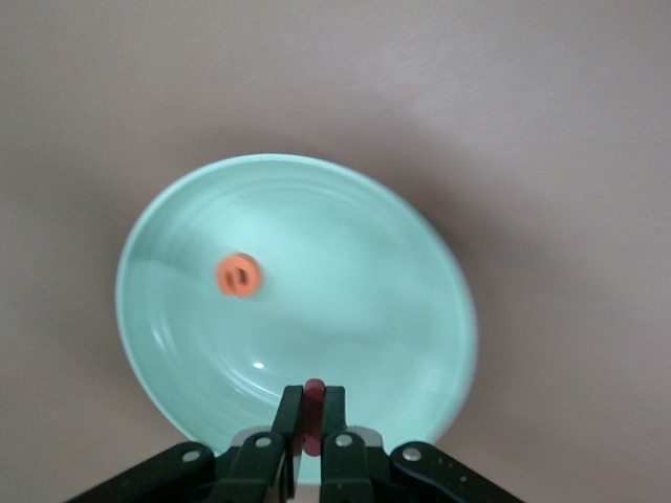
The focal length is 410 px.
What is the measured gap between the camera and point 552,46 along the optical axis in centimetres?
18.2

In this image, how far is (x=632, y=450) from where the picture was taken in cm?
23.5

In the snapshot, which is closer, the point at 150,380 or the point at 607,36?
the point at 607,36

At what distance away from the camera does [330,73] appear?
0.201 metres

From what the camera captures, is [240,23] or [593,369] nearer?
[240,23]

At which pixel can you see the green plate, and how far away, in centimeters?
[356, 272], 22.2 centimeters

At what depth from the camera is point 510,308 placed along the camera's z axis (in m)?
0.221

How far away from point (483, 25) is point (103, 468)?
0.388 m

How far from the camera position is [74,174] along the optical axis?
24.0 centimetres

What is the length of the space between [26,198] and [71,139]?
0.053 m

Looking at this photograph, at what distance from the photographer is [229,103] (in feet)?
0.698

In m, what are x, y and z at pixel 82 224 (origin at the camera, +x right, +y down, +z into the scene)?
(-0.159, -0.019, 0.250)

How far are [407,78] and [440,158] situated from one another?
42mm

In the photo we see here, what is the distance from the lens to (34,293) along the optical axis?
27.1 centimetres

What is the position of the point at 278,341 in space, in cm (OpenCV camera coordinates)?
(-3.6, 5.1, 24.4)

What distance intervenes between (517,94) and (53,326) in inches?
12.54

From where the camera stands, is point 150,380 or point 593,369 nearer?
point 593,369

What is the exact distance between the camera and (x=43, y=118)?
0.232 m
